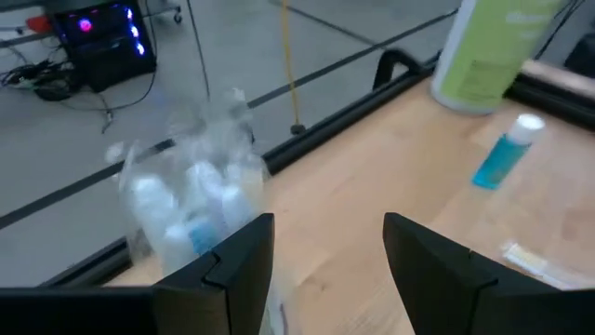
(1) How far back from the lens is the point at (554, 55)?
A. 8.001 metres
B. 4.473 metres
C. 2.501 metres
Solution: C
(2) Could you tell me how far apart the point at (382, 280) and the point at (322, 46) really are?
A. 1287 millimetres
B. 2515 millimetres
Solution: B
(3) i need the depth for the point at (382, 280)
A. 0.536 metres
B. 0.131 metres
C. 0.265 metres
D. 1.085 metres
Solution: C
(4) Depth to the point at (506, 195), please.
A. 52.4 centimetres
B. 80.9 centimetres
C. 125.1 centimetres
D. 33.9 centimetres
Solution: D
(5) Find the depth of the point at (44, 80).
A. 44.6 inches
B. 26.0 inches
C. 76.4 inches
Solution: C
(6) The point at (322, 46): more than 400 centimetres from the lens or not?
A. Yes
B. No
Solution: B
